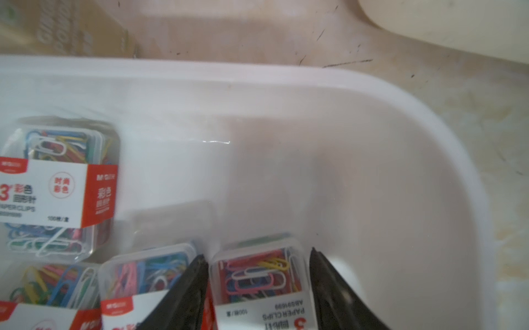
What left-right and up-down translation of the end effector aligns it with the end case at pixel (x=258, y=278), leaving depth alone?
Left: 1mm; down: 9mm
